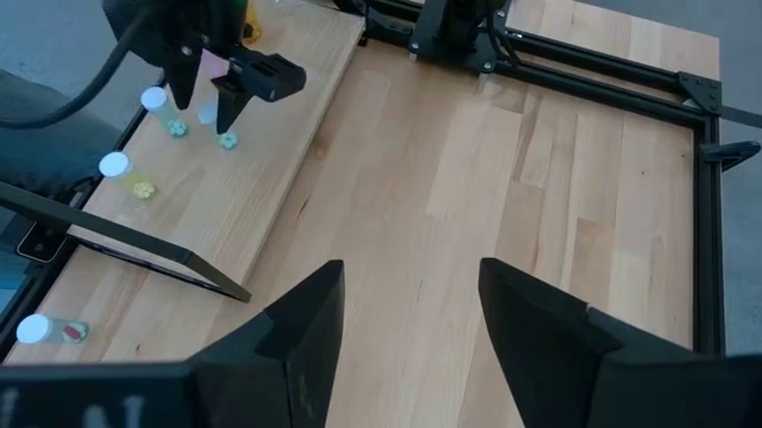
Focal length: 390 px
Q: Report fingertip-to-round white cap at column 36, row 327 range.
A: 42.0 cm
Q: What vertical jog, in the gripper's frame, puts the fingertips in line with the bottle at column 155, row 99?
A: 2.6 cm up
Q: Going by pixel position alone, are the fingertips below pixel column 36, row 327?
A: no
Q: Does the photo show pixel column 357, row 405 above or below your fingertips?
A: below
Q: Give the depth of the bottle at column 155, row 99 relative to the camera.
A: 40.0 cm
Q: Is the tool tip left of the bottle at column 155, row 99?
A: no
